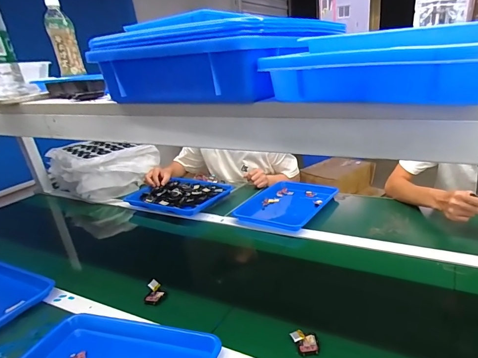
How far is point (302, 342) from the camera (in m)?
0.559
